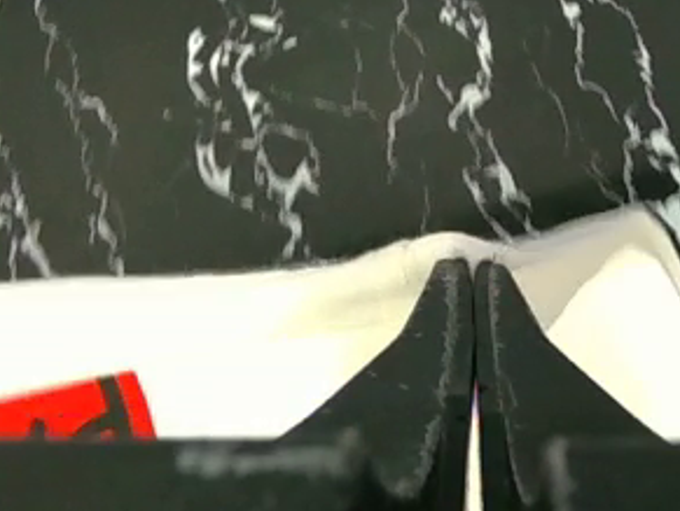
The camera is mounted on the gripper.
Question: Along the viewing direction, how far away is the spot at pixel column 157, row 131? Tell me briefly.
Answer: The z-distance from the camera to the spot at pixel column 157, row 131 is 0.420 meters.

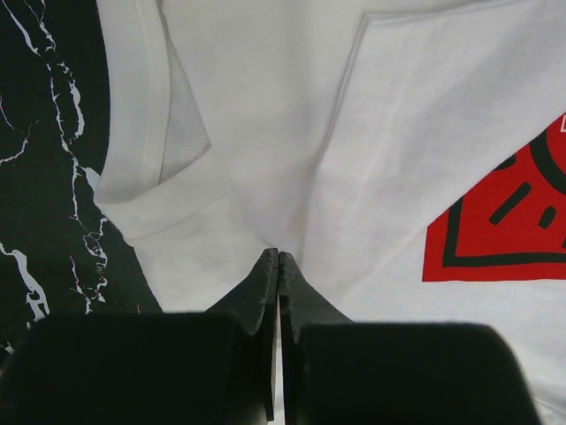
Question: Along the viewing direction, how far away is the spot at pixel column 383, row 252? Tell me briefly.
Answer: The z-distance from the camera to the spot at pixel column 383, row 252 is 0.185 meters.

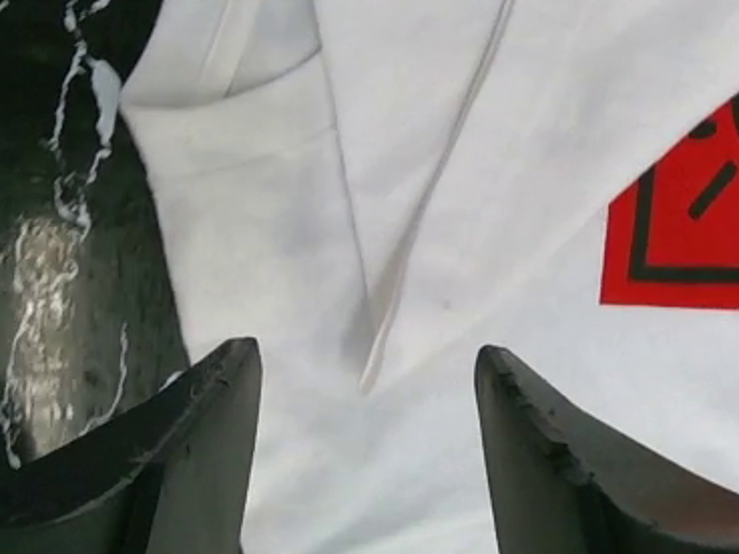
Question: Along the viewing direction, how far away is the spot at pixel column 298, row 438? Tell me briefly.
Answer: The z-distance from the camera to the spot at pixel column 298, row 438 is 0.282 meters.

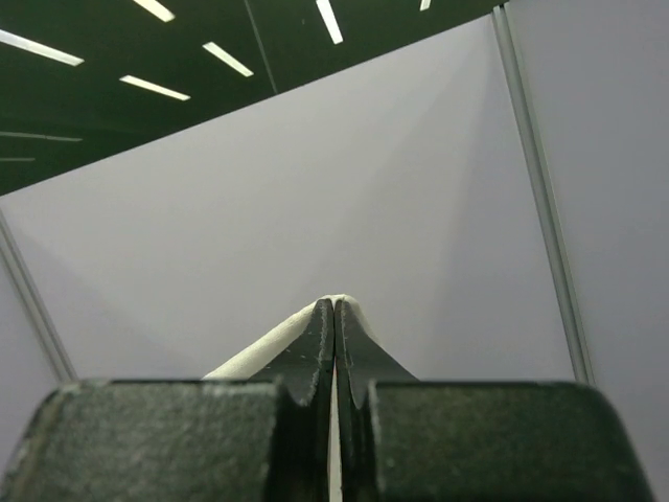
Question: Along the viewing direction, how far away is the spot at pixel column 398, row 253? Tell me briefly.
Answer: The z-distance from the camera to the spot at pixel column 398, row 253 is 0.879 meters.

